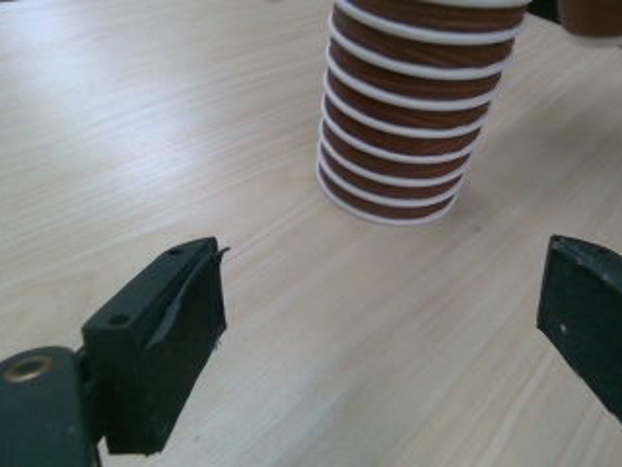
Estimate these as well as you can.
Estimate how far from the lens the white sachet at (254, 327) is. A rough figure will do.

not visible

